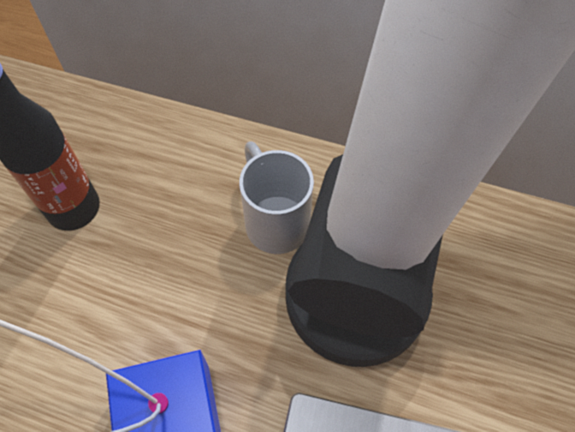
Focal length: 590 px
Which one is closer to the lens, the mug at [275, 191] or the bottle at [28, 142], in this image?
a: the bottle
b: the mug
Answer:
a
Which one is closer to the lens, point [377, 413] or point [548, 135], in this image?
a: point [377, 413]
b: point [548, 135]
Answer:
a
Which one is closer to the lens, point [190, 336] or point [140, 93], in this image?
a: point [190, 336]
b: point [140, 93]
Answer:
a
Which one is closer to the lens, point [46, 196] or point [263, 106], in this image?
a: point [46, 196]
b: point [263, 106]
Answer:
a
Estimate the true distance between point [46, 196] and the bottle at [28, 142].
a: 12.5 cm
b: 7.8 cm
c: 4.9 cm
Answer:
b
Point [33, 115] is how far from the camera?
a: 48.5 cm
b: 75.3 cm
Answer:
a
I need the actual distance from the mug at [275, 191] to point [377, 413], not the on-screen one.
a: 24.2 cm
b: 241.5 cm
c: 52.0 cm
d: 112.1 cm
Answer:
a
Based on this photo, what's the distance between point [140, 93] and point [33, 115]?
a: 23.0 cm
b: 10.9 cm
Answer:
a
